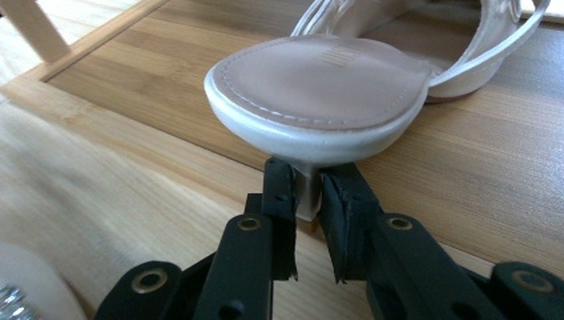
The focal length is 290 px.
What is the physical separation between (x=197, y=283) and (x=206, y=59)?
182 millimetres

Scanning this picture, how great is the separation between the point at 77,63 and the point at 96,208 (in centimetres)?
13.9

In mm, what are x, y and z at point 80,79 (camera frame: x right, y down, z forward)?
(-145, -58, 207)

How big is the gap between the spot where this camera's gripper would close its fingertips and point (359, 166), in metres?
0.04

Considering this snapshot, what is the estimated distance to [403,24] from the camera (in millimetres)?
217

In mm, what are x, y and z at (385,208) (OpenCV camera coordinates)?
(45, 21, 126)

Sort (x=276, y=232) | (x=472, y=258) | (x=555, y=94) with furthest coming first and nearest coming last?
1. (x=555, y=94)
2. (x=472, y=258)
3. (x=276, y=232)

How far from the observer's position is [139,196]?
14.6 cm

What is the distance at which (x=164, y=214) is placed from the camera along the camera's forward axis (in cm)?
13.8

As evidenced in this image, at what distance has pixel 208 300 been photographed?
4.9 centimetres

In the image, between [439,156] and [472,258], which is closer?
[472,258]

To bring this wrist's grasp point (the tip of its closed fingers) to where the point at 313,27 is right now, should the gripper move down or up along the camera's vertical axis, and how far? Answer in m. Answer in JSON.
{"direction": "up", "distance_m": 0.088}

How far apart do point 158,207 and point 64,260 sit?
4.5 centimetres

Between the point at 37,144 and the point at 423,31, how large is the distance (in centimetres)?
26.9

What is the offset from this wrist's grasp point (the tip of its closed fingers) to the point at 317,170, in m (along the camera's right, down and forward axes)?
(0.002, -0.003, -0.021)

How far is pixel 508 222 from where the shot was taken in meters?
0.12

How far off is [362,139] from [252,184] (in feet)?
0.23

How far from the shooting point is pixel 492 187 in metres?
0.13

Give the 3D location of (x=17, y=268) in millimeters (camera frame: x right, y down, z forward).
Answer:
(-117, 48, 127)

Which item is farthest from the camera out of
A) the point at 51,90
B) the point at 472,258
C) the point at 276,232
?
the point at 51,90

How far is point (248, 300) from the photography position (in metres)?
0.05

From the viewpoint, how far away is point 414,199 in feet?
0.42

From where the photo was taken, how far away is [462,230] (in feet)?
0.39

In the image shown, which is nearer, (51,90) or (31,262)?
(31,262)

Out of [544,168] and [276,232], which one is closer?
[276,232]

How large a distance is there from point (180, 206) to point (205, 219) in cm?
1.6

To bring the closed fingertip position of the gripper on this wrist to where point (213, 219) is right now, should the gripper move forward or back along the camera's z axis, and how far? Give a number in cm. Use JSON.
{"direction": "forward", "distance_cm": 2.2}
